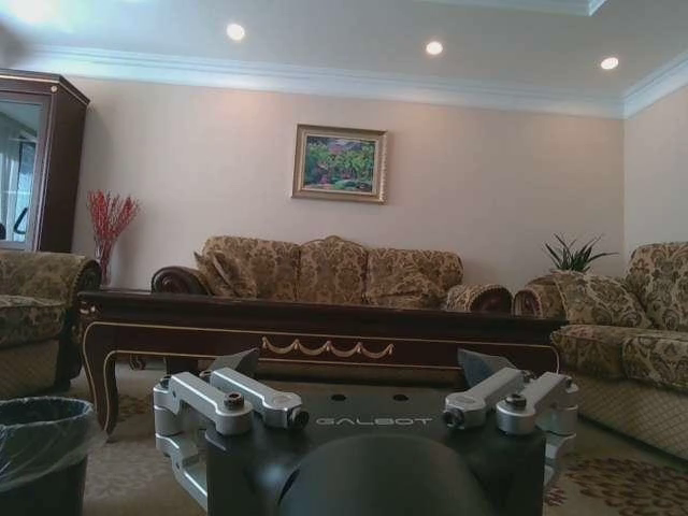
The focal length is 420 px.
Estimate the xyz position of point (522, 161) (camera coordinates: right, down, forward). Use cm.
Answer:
(157.3, -85.4, 356.1)

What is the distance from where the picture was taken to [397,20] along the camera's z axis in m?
2.848

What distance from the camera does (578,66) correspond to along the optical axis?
10.679 feet

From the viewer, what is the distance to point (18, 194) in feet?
9.749

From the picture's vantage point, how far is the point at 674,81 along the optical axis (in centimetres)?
315.8

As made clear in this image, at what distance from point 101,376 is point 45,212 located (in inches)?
86.71

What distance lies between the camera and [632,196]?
349.8cm

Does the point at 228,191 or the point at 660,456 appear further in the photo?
the point at 228,191

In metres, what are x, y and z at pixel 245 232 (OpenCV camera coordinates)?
(-0.748, -0.234, 3.387)

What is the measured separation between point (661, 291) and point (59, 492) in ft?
8.476

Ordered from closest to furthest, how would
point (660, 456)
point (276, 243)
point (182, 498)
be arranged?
1. point (182, 498)
2. point (660, 456)
3. point (276, 243)

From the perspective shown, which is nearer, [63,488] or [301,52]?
[63,488]

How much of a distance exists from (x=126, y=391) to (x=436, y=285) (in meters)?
2.086

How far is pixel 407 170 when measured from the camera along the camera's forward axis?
3.502 m

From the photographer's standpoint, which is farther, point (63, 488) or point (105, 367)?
point (105, 367)

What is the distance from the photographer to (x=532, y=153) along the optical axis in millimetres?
3573

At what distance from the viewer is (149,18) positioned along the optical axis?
2971mm

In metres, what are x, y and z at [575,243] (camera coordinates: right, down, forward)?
(2.001, -0.155, 3.518)

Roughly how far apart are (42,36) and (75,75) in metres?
0.326

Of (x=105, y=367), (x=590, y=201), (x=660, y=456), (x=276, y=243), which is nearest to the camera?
(x=105, y=367)

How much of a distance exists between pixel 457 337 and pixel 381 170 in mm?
2300

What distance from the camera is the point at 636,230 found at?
11.222 feet

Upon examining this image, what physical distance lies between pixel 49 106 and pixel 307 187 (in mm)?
1938
